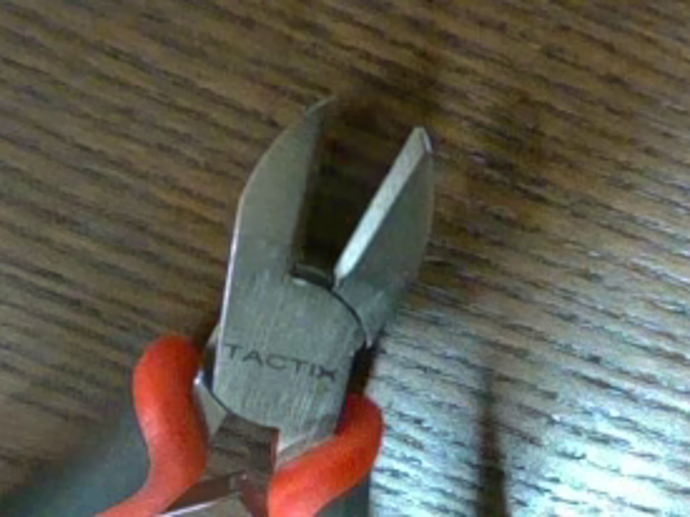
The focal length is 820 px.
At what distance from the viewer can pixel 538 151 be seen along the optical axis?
76 millimetres

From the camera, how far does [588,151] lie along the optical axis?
0.07 metres

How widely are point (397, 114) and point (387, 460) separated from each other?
0.04 m

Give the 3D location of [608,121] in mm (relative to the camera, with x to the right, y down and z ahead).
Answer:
(24, -13, 74)

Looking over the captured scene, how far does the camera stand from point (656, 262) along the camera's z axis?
0.260ft

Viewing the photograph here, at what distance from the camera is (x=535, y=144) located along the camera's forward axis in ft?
0.25

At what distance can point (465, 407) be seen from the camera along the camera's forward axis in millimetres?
86

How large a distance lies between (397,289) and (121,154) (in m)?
0.03

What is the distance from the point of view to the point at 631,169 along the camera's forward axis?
0.08 metres

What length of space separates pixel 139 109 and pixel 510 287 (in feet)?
0.13

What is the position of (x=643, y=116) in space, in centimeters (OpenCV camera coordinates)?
(2.8, -1.3, 7.4)

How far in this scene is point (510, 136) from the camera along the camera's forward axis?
7.5 cm

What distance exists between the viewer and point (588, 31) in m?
0.07

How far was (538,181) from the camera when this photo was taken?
0.252 ft

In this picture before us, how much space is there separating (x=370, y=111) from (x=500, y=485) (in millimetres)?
44

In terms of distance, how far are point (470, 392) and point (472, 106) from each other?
0.099 feet

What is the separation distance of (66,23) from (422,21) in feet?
0.10

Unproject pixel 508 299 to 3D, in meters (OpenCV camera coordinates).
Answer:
(0.017, 0.004, 0.081)
